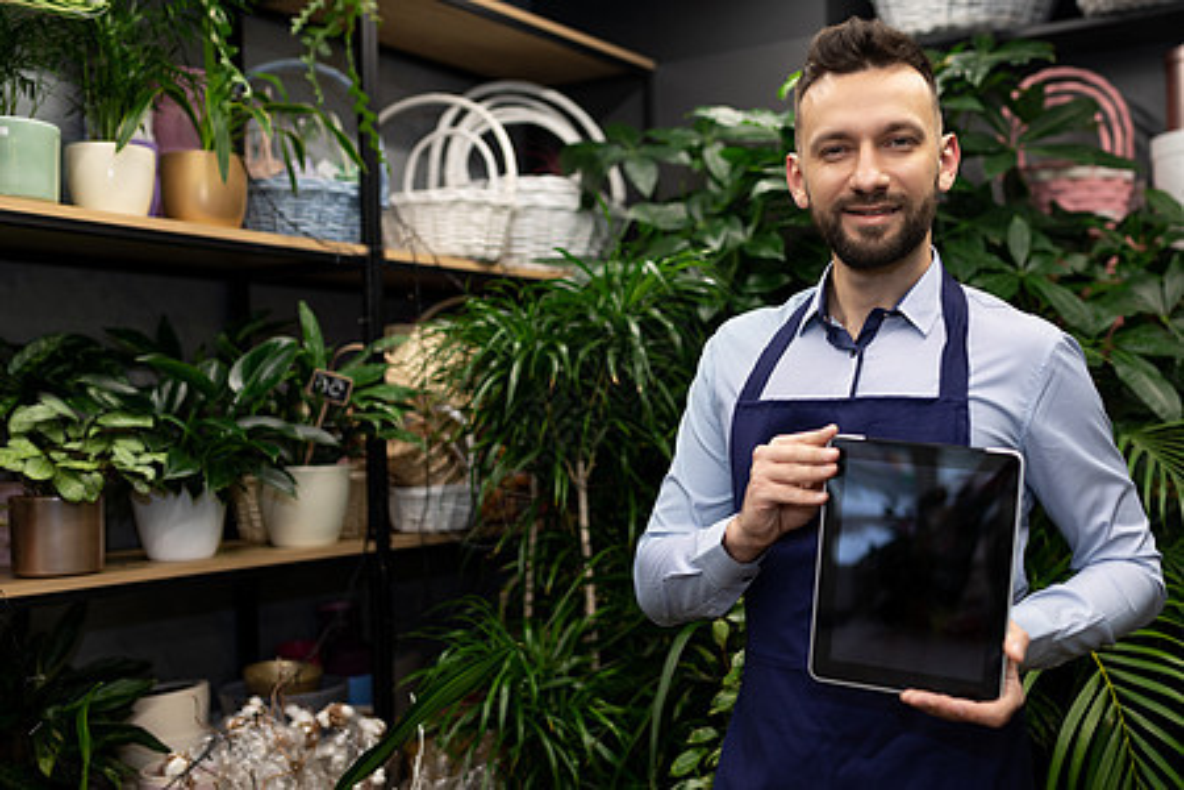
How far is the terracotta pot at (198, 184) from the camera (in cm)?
209.4
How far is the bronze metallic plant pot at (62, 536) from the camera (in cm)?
185.8
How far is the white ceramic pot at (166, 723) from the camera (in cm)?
204.1
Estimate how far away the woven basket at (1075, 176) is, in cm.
260.9
